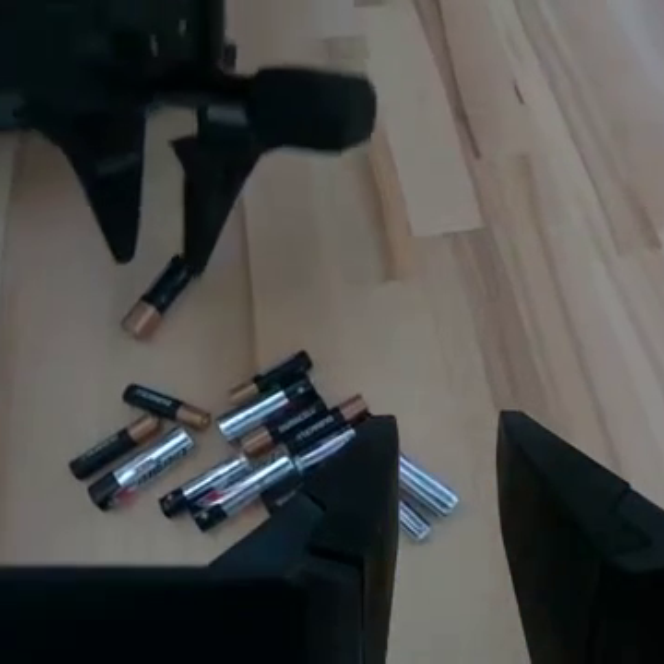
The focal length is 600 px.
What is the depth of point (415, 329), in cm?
31.5
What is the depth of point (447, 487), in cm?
27.1
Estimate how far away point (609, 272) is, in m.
0.331
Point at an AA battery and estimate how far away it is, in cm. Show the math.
Pixel: (118, 486)
Edges: (95, 501), (189, 437)
Span in pixels = √((189 - 95)² + (501 - 437)²) = 114 px
Actual span ≈ 4.9 cm
Distance = focal length · actual span / span in pixels = 600 · 4.9 / 114 = 25.8 cm
